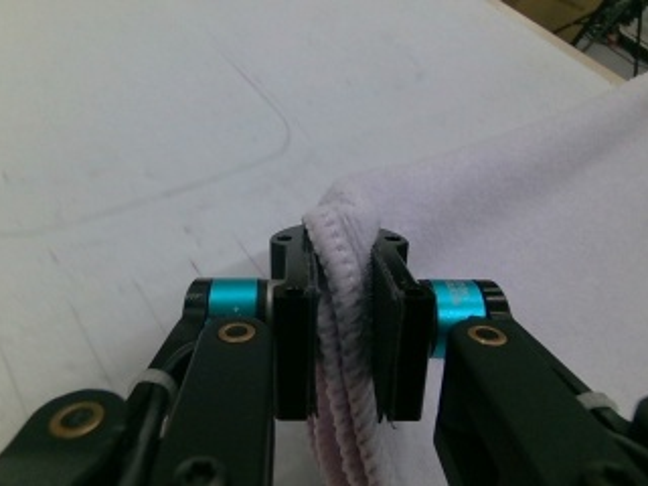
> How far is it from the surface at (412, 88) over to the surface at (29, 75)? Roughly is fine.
About 21 cm apart.
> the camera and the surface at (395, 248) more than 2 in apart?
Yes.
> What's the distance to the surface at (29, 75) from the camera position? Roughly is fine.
18 cm or so.
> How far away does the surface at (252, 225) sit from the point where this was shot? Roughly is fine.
Depth: 17 cm.
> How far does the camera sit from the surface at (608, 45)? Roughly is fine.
Depth: 260 cm.
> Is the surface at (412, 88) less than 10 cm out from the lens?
No.
